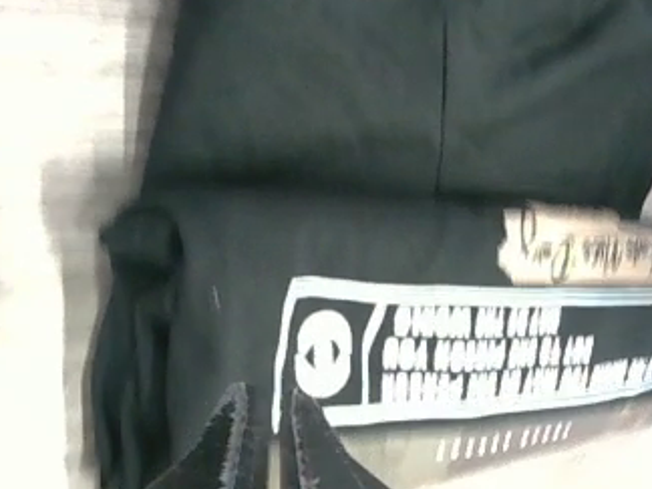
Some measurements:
**Is the small label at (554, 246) to the left or right of the black cloth at (455, 11) in the image?
A: right
B: left**
A

**Looking at the picture, is the black cloth at (455, 11) down or up from the small label? Just say which.
A: down
B: up**
B

